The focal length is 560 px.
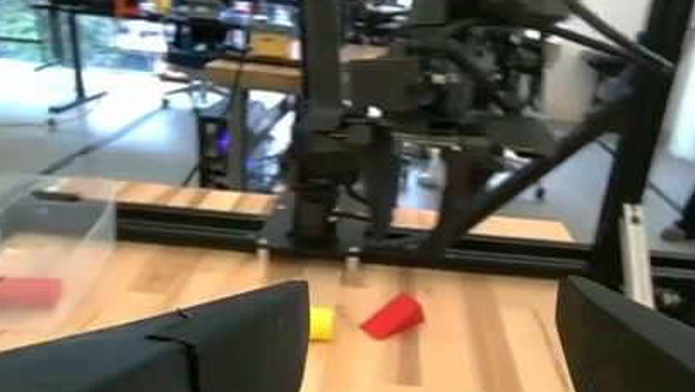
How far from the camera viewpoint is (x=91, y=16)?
425.1cm

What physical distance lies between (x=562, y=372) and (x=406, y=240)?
0.253m

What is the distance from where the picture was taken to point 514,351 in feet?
1.740

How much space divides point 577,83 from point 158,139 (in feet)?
11.184

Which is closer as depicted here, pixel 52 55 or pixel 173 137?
pixel 173 137

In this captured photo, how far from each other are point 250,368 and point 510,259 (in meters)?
0.642

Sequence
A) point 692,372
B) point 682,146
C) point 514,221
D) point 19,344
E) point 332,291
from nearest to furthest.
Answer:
point 692,372 < point 19,344 < point 332,291 < point 514,221 < point 682,146

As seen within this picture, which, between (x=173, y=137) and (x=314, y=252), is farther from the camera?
(x=173, y=137)

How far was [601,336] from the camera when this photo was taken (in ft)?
0.277

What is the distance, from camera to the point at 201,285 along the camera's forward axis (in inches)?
23.92

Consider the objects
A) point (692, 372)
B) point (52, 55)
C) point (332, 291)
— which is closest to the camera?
point (692, 372)

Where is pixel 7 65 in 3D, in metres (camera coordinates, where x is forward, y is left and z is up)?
(4.603, 2.712, 1.039)

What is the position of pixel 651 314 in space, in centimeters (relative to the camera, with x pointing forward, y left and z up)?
(8.3, -4.7, -1.8)

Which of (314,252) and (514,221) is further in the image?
(514,221)

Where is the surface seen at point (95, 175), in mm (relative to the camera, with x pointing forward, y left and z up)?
(3069, 1354, 109)

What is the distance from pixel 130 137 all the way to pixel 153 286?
11.018 feet

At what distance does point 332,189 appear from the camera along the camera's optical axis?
667mm

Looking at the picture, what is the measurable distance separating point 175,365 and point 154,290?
1.869 ft

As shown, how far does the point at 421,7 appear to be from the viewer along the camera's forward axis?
39.3 centimetres

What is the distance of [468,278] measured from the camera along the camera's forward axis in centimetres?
66.2

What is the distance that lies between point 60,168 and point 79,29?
1.765 m

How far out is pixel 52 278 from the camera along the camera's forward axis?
20.60 inches

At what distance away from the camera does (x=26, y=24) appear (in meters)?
4.463
